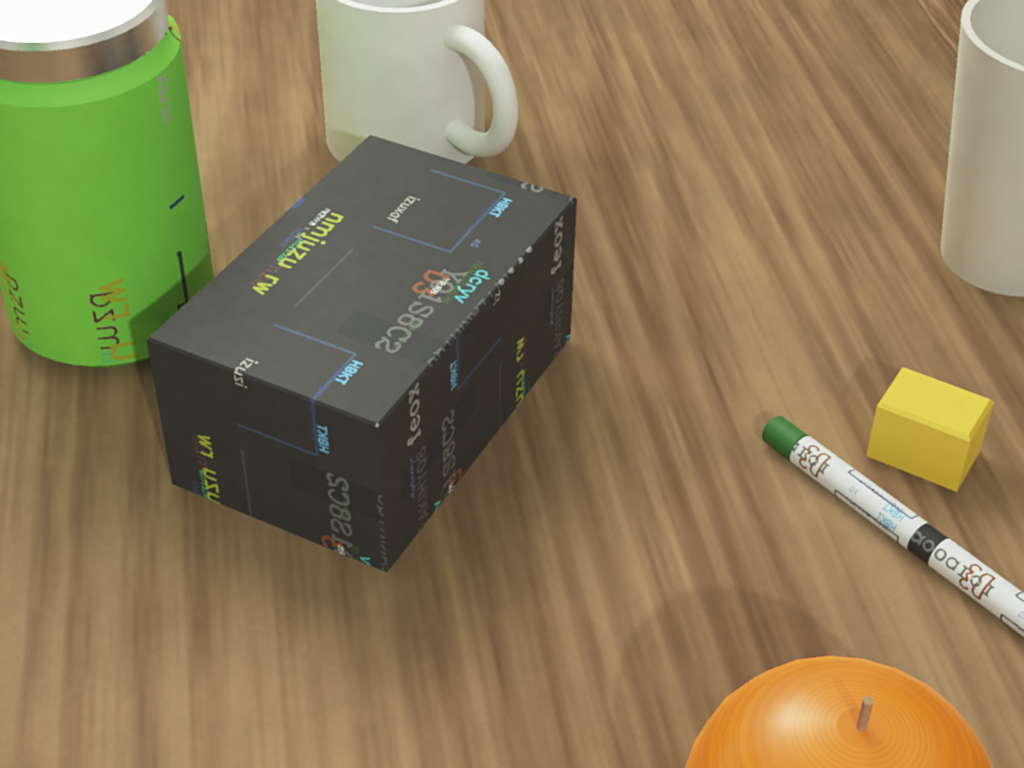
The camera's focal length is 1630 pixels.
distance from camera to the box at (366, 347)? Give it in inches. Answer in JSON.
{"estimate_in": 19.5}
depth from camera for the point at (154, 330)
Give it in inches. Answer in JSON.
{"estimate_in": 22.6}
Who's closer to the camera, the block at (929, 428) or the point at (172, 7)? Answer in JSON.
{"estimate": "block at (929, 428)"}
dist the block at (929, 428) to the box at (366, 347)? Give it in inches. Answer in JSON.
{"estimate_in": 7.3}
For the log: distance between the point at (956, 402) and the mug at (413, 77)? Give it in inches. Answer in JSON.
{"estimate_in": 9.8}
